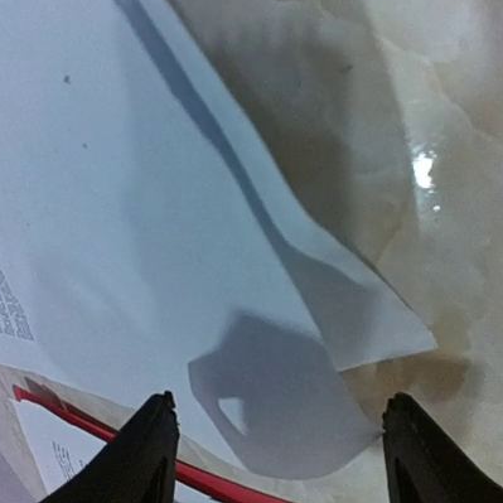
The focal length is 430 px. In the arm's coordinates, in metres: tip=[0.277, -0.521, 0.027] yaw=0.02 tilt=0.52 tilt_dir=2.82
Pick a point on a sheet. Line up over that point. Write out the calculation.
Sheet: pixel (138, 252)
Where the gripper would land: (317, 370)
Error right in the picture ≈ -0.064 m
Error up in the picture ≈ 0.023 m
Picture right, in the arm's axes = (cos(yaw), sin(yaw)) = (cos(0.02), sin(0.02)) = (1.000, 0.020)
Picture up, in the arm's axes = (-sin(yaw), cos(yaw)) = (-0.020, 1.000)
Move = error right * picture right + error up * picture up = -0.064 * (1.000, 0.020) + 0.023 * (-0.020, 1.000) = (-0.064, 0.022) m
Goal = tip + move = (0.277, -0.521) + (-0.064, 0.022) = (0.213, -0.499) m
Length of the move = sqrt((-0.064)^2 + 0.022^2) = 0.068 m
Lined up already (within 0.02 m)? 0.068 >= 0.02, so no
